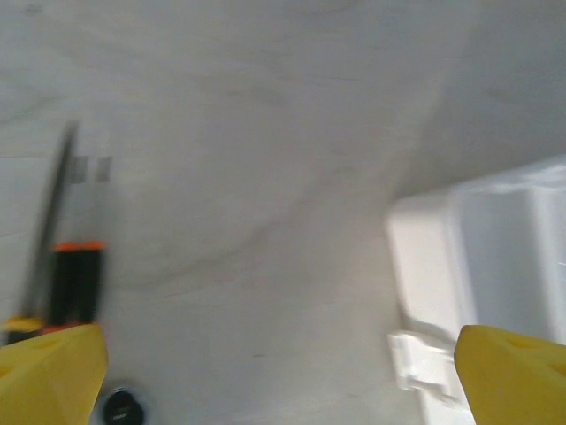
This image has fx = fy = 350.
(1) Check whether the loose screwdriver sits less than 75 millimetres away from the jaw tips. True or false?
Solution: false
